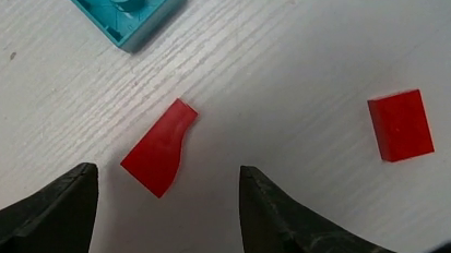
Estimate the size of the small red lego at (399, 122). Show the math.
Real size ≈ 2.3 cm
Edges: (393, 95), (408, 157)
Size in the image = √((408 - 393)² + (157 - 95)²) = 64 px
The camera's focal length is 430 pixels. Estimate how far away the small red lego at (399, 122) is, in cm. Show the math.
Depth = focal length × real size / size in the image = 430 × 2.3 / 64 = 15.5 cm
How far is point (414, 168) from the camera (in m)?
0.163
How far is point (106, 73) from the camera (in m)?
0.168
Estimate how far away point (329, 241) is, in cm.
8.1
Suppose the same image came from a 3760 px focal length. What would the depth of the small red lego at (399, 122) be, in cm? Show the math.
Depth = focal length × real size / size in the image = 3760 × 2.3 / 64 = 135.1 cm
